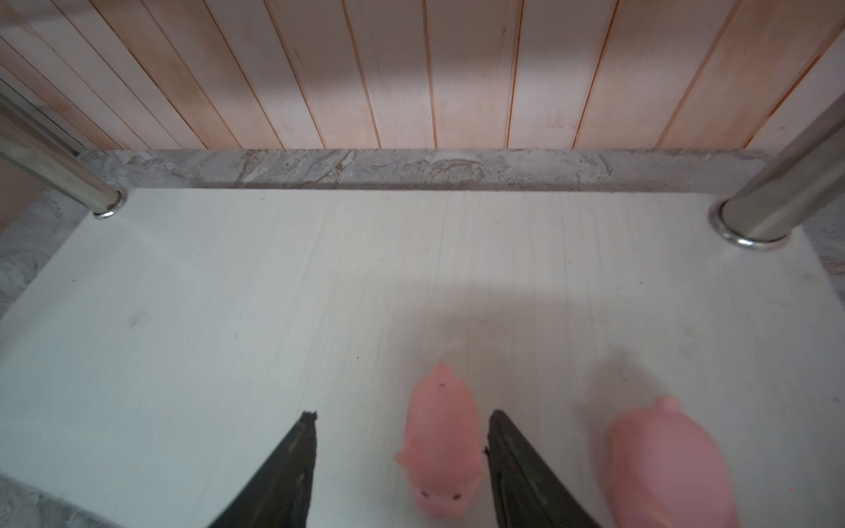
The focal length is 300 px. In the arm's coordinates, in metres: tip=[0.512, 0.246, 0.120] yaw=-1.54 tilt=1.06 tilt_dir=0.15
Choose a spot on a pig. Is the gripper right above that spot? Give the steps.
Pig: at (440, 438)
Where the gripper would land: (418, 435)
Offset right in the image ≈ 0.009 m
Offset up in the image ≈ 0.000 m
Image right, in the arm's axes = (cos(yaw), sin(yaw)) = (cos(-1.54), sin(-1.54)) = (0.031, -1.000)
Image up, in the arm's axes = (-sin(yaw), cos(yaw)) = (1.000, 0.031)
Move = offset right × image right + offset up × image up = 0.009 × (0.031, -1.000) + 0.000 × (1.000, 0.031) = (0.000, -0.009) m
New position = tip + move = (0.512, 0.246) + (0.000, -0.009) = (0.512, 0.237) m
Length of the move = √(0.000² + (-0.009)²) = 0.009 m
Lined up (within 0.02 m)? 0.009 < 0.02, so yes
